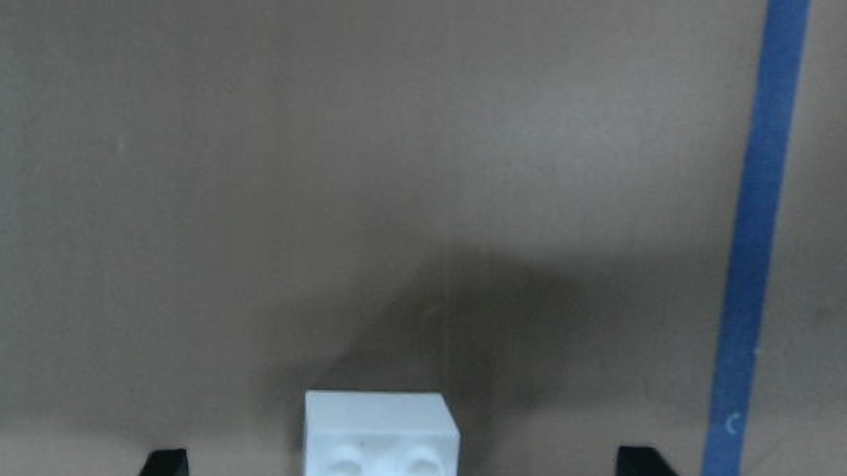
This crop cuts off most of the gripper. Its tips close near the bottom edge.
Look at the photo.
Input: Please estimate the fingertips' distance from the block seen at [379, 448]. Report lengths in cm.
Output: 1.7 cm
